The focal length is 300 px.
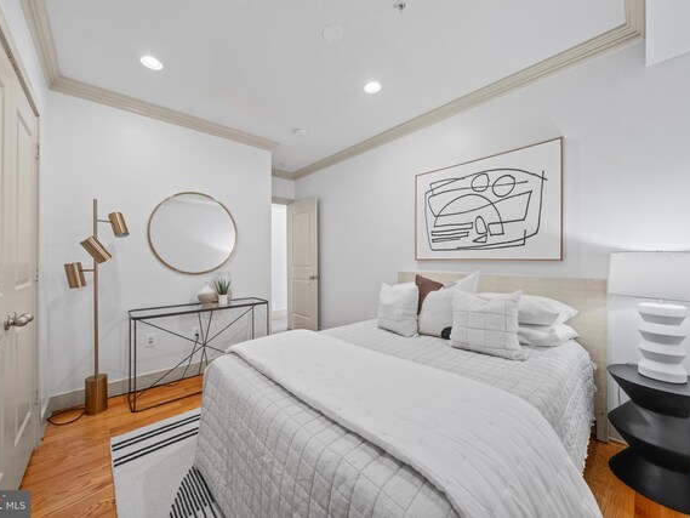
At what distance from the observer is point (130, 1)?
163 cm

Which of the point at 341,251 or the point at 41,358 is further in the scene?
the point at 341,251

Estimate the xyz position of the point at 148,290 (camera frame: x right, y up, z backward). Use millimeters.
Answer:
(-1859, -296, -2741)

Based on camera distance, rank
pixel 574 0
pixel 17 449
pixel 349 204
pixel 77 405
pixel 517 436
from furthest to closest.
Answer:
pixel 349 204, pixel 77 405, pixel 574 0, pixel 17 449, pixel 517 436

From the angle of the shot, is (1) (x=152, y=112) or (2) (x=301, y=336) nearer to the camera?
(2) (x=301, y=336)

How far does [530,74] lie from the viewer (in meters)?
2.30

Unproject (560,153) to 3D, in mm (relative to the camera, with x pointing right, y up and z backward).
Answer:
(1541, 757, -2193)

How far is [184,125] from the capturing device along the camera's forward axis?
9.65 ft

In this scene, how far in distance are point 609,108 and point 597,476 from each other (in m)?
2.25

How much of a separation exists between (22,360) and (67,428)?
887mm

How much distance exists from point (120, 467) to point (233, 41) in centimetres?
272

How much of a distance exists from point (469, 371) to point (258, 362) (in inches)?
43.1

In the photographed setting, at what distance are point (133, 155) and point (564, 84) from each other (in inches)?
140

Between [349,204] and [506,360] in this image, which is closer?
[506,360]

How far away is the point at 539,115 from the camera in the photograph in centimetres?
232

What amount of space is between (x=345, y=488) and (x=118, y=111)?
10.9 feet

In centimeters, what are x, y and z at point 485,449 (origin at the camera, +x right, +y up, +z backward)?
(41, -56, -89)

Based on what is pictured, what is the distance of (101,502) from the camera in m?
1.44

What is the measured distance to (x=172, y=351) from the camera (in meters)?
2.86

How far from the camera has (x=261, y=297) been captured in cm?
354

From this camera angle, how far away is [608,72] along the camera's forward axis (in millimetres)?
2030

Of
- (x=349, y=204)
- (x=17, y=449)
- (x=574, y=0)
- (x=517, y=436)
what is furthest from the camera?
(x=349, y=204)

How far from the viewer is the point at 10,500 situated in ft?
3.47
